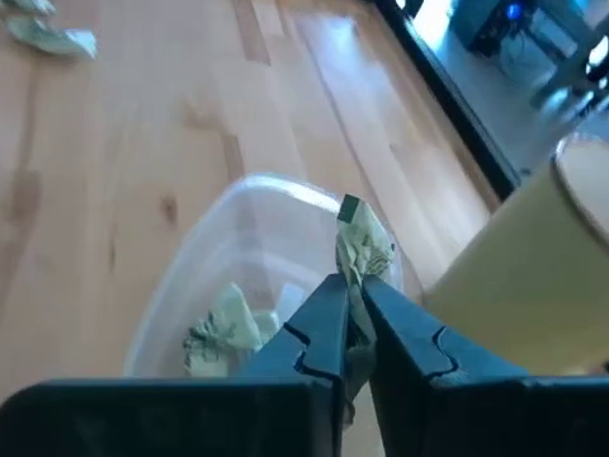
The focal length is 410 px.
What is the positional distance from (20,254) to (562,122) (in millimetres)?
3380

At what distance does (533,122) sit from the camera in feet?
8.685

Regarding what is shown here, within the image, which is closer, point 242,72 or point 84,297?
point 84,297

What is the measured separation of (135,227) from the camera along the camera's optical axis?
8.44 inches

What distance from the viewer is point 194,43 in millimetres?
334

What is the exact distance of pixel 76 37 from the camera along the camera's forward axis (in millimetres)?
276

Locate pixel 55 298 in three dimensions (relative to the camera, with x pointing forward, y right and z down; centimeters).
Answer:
(18.0, -10.6, 3.0)

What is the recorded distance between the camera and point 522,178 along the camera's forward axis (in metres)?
0.353

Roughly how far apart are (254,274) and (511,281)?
0.127 m

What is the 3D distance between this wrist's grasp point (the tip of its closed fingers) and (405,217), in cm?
19.8

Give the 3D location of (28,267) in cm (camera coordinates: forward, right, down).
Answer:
(18.4, -12.0, 1.7)

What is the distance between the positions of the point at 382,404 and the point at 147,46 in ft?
1.022

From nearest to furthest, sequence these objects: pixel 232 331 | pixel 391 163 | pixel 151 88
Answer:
1. pixel 232 331
2. pixel 151 88
3. pixel 391 163

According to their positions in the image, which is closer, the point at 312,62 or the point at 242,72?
the point at 242,72

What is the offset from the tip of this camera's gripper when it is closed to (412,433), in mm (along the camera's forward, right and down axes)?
(-40, 3, 17)

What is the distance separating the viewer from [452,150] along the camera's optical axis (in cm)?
37.9

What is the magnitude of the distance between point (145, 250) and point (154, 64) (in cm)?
16.1

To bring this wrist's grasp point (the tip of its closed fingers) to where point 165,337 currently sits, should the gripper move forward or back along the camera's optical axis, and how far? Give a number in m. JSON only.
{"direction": "forward", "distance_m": 0.077}

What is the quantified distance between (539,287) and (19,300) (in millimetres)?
218

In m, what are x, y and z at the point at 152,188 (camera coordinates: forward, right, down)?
(0.233, -0.084, -0.022)

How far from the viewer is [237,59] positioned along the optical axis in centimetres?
34.3

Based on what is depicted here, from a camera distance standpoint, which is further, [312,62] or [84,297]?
[312,62]

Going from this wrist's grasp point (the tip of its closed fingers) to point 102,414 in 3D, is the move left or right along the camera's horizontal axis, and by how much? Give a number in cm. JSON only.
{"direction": "left", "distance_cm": 3.2}

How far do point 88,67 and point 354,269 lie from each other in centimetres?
25.7

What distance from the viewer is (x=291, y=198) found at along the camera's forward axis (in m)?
0.209

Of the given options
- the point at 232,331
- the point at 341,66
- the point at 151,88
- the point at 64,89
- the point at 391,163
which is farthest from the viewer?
the point at 341,66

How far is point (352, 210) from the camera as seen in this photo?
110 millimetres
